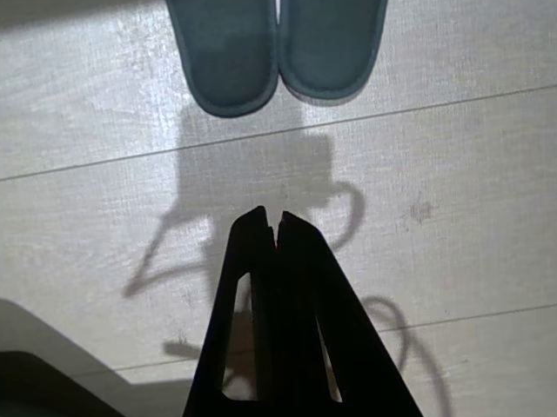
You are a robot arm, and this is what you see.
From where this photo was taken, how far away is the surface at x=518, y=237 (m)? Number only. -> 0.521
depth from camera for the surface at x=493, y=327
Measure in m. Number only. -> 0.534
What depth does the camera see the surface at x=479, y=368 at (m)? Number only. -> 0.540
Please report the distance between the lens and the surface at x=28, y=281. Measure in m. Number only. -> 0.503
Depth reading at the surface at x=104, y=198 (m)? Number only. -> 0.495
